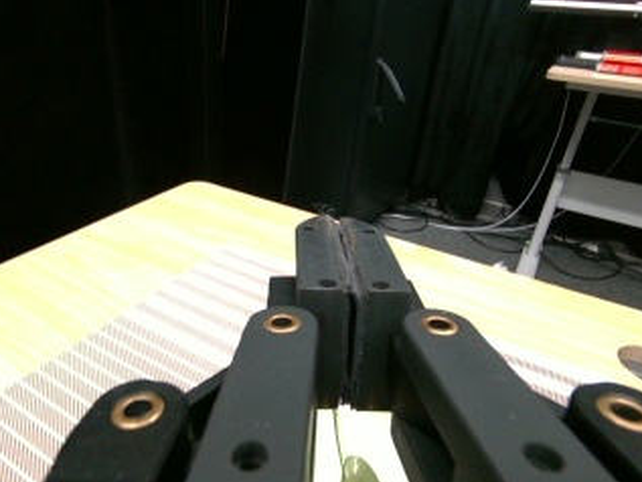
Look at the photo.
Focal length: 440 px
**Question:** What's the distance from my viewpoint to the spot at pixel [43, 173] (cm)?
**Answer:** 108.6 cm

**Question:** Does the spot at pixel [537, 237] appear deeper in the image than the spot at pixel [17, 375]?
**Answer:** yep

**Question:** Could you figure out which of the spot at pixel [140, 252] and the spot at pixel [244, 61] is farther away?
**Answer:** the spot at pixel [244, 61]

